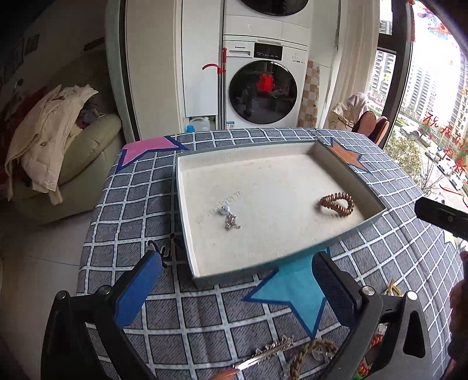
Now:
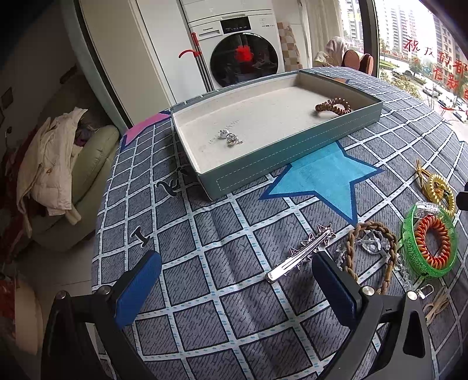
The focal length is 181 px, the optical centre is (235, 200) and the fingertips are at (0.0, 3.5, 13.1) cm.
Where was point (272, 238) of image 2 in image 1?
[244, 336]
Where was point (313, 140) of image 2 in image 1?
[306, 250]
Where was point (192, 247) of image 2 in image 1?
[176, 325]
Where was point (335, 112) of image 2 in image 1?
[338, 212]
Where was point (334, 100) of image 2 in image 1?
[340, 195]
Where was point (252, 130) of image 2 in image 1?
[252, 214]
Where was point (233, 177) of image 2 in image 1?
[222, 277]
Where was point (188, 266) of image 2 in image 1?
[171, 339]
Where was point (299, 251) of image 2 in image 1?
[262, 352]
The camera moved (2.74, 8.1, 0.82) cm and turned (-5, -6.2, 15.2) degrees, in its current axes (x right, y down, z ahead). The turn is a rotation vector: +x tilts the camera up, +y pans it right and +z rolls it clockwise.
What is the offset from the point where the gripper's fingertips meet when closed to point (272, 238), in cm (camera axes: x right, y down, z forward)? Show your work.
Match in image 1: (244, 336)
Lens distortion: too large to triangulate
Estimated depth ≈ 13.6 cm
Right of the camera ≈ 2.9 cm
Down from the camera ≈ 3.0 cm
From the fingertips = (right, down, depth) - fingertips = (2.9, 3.0, 13.6) - (0.0, 3.5, 13.1) = (2.9, -0.5, 0.5) cm
Between the fingers? maybe
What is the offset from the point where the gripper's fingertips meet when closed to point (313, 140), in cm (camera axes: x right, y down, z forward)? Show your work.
Match in image 1: (306, 250)
Lens distortion: too large to triangulate
Estimated depth ≈ 17.0 cm
Right of the camera ≈ 8.2 cm
Down from the camera ≈ -6.2 cm
From the fingertips = (right, down, depth) - fingertips = (8.2, -6.2, 17.0) - (0.0, 3.5, 13.1) = (8.2, -9.7, 3.9) cm
Between the fingers? no
